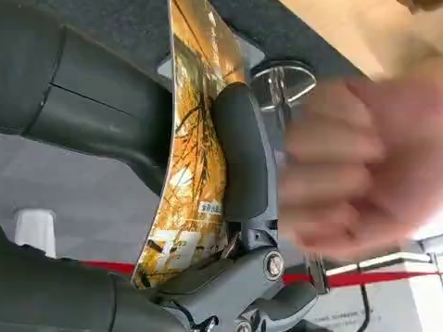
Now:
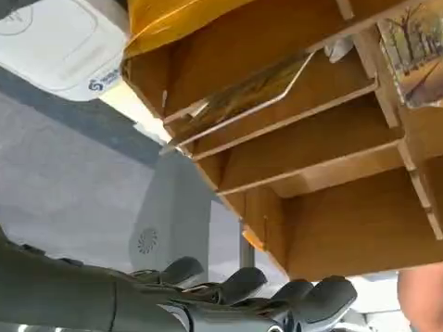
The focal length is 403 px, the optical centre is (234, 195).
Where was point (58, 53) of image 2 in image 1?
out of view
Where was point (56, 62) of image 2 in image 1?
out of view
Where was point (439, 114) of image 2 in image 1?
out of view
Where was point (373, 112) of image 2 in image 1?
out of view
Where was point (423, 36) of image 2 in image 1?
out of view
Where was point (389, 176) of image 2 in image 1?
out of view
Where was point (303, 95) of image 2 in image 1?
out of view
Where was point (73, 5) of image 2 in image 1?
out of view
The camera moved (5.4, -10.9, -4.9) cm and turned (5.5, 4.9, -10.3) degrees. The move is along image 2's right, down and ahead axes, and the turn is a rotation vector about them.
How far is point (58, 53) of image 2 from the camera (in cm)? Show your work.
In image 1: out of view, so can't triangulate
Depth by eye ≈ 22.1 cm
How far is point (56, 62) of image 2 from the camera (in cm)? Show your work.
In image 1: out of view, so can't triangulate
Depth by eye ≈ 22.8 cm
